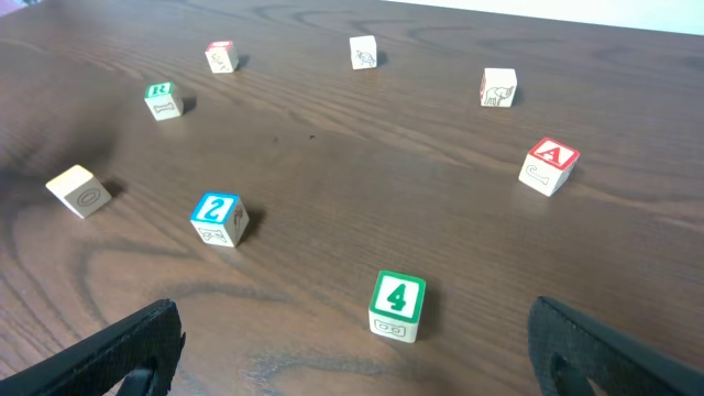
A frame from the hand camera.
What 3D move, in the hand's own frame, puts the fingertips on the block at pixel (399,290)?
3.0 centimetres right, then 7.1 centimetres down, then 10.2 centimetres forward
